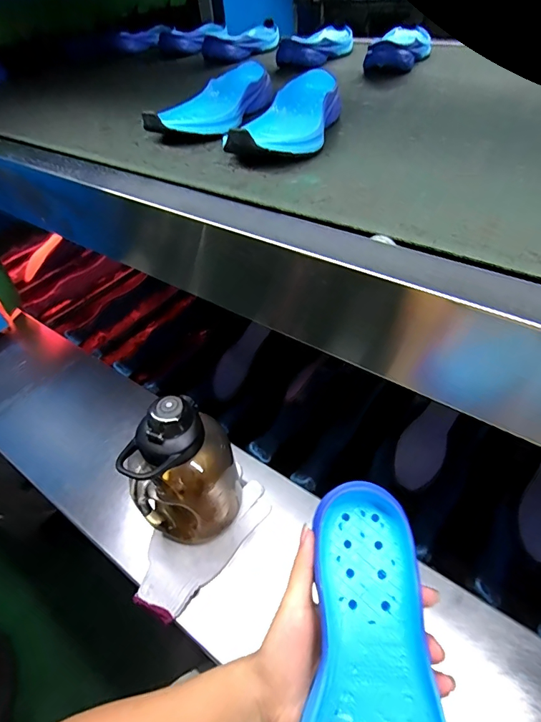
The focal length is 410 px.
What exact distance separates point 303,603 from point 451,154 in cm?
45.2

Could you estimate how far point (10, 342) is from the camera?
34.35 inches

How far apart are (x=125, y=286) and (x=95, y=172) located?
26.92 inches

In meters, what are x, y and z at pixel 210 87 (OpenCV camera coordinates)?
(-0.086, -0.389, 0.580)

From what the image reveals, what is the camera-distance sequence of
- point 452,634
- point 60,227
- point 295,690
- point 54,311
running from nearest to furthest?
point 295,690, point 452,634, point 60,227, point 54,311

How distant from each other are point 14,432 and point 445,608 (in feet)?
2.352

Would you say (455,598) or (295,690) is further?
(455,598)

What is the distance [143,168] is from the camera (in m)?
0.466

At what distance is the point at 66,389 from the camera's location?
81.1 centimetres

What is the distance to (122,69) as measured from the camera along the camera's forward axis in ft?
3.352

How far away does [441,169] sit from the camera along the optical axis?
410 millimetres

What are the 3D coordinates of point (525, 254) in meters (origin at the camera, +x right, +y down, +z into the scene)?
(0.181, -0.075, 0.288)

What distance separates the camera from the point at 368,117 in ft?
1.757

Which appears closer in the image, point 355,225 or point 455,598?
point 355,225

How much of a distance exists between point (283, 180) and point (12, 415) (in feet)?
2.105

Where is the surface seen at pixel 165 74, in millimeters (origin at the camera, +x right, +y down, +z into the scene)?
(-278, -759, 1081)

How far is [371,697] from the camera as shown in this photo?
0.855ft

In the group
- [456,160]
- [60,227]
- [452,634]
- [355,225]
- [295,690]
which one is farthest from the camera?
[60,227]

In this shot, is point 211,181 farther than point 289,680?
Yes

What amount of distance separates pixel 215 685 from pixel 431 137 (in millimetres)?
560

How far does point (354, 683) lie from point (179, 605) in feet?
1.018

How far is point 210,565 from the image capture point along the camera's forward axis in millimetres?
539

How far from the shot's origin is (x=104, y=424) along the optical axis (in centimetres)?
75.9
